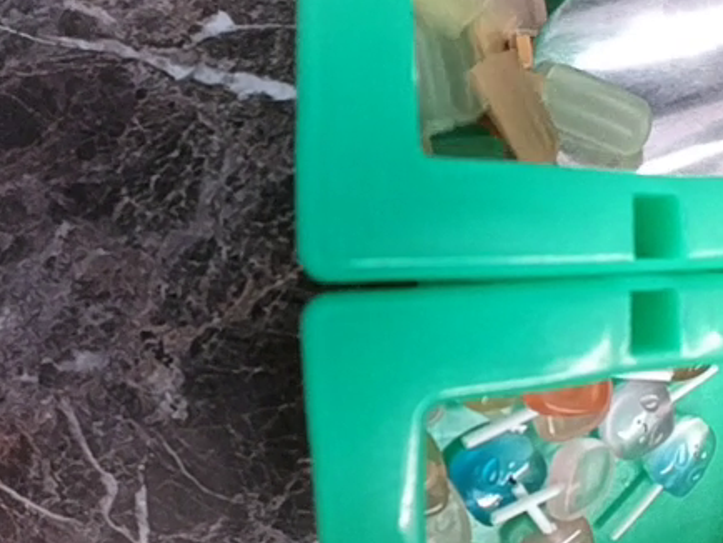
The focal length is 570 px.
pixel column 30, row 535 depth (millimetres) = 151
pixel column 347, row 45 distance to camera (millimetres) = 48
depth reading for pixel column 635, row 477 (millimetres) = 136
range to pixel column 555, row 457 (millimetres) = 127
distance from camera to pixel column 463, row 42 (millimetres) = 118
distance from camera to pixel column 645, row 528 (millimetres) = 138
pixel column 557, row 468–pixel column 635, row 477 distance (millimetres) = 30
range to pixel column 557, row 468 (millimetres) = 127
